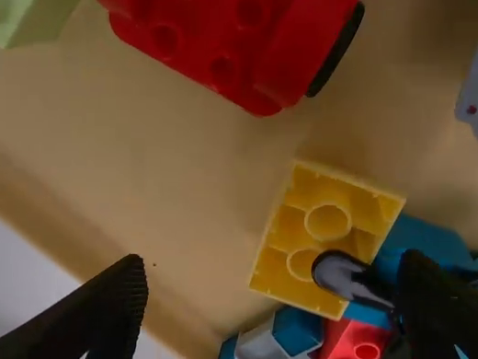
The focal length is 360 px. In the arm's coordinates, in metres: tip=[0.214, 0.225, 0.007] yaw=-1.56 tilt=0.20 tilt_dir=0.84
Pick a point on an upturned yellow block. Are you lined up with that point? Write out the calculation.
Upturned yellow block: at (281, 253)
Going straight down, the gripper lands at: (279, 241)
Error right in the picture ≈ 0.000 m
Error up in the picture ≈ -0.007 m
Picture right, in the arm's axes = (cos(yaw), sin(yaw)) = (cos(-1.56), sin(-1.56)) = (0.011, -1.000)
Picture up, in the arm's axes = (-sin(yaw), cos(yaw)) = (1.000, 0.011)
Move = error right · picture right + error up · picture up = 0.000 · (0.011, -1.000) + (-0.007) · (1.000, 0.011) = (-0.007, 0.000) m
New position = tip + move = (0.214, 0.225) + (-0.007, 0.000) = (0.207, 0.225) m
Distance to move = √((-0.007)² + 0.000²) = 0.007 m
Lined up (within 0.02 m)? 0.007 < 0.02, so yes
